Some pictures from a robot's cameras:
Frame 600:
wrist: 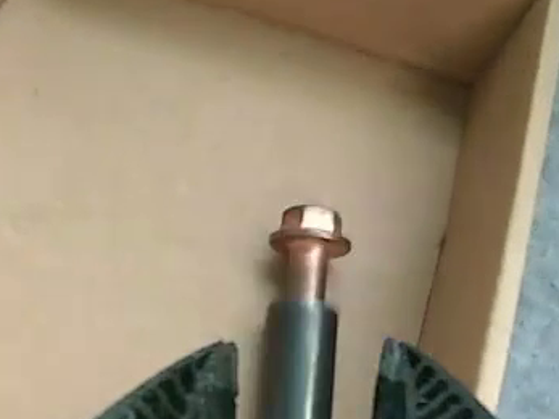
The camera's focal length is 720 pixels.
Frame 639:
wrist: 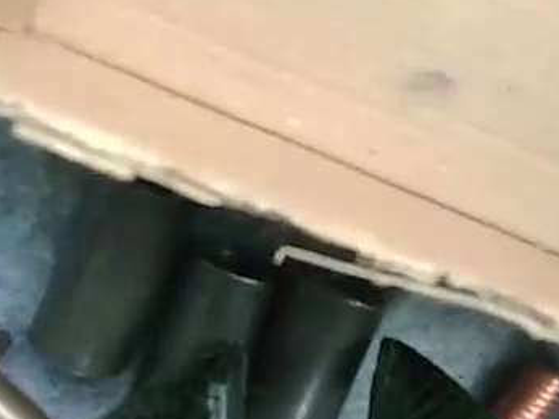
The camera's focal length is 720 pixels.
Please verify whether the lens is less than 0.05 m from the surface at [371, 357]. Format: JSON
{"result": false}

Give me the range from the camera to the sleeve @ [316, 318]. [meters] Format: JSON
{"result_m": 0.116}

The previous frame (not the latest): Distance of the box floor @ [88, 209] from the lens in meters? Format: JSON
{"result_m": 0.194}

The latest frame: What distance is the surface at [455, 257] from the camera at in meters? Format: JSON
{"result_m": 0.088}

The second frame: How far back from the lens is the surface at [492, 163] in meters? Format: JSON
{"result_m": 0.120}

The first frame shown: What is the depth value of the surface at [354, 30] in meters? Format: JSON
{"result_m": 0.213}

